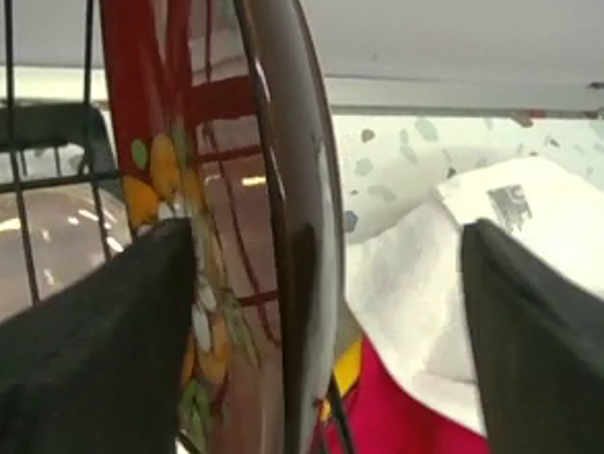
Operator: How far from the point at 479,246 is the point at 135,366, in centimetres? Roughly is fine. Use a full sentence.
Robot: The distance of the point at 135,366 from the point at 479,246 is about 6 centimetres.
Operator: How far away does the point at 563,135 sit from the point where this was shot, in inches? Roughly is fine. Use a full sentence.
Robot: The point at 563,135 has a depth from the camera of 24 inches.
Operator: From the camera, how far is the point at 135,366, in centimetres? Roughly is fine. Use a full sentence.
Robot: From the viewpoint of this photo, the point at 135,366 is 11 centimetres away.
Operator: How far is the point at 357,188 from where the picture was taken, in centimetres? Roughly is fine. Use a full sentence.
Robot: The range from the camera to the point at 357,188 is 52 centimetres.
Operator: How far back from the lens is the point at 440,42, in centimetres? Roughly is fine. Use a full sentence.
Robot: The estimated depth of the point at 440,42 from the camera is 53 centimetres.
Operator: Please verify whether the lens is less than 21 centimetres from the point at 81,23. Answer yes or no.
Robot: No.
